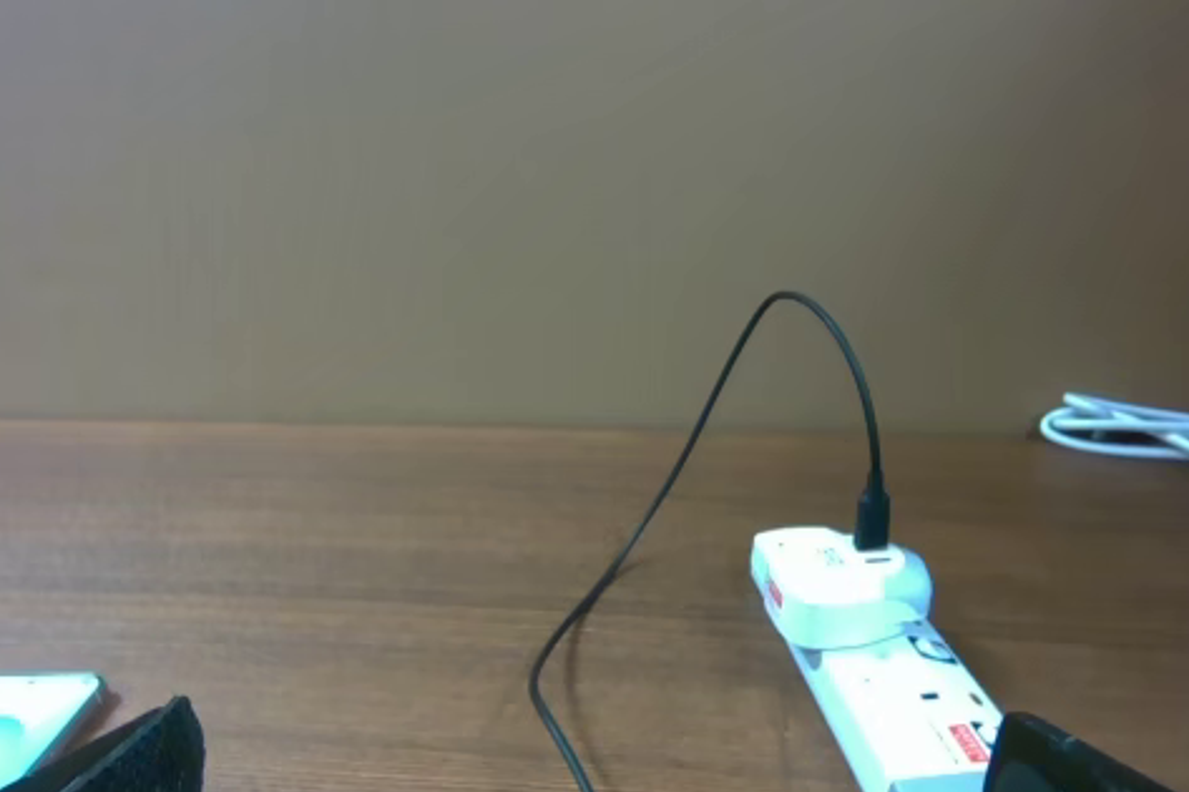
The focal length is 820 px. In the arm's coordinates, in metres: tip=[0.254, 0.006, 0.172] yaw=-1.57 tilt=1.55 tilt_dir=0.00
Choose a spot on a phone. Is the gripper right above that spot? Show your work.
Phone: at (8, 717)
Where the gripper would land: below the picture
Offset right in the picture ≈ -0.253 m
Offset up in the picture ≈ 0.192 m
Picture right, in the arm's axes = (cos(yaw), sin(yaw)) = (cos(-1.57), sin(-1.57)) = (0.001, -1.000)
Picture up, in the arm's axes = (-sin(yaw), cos(yaw)) = (1.000, 0.001)
Move = offset right × picture right + offset up × picture up = -0.253 × (0.001, -1.000) + 0.192 × (1.000, 0.001) = (0.192, 0.253) m
Target = tip + move = (0.254, 0.006) + (0.192, 0.253) = (0.446, 0.259) m
Length of the move = √(0.192² + 0.253²) = 0.318 m
Lined up (within 0.02 m)? 0.318 ≥ 0.02, so no
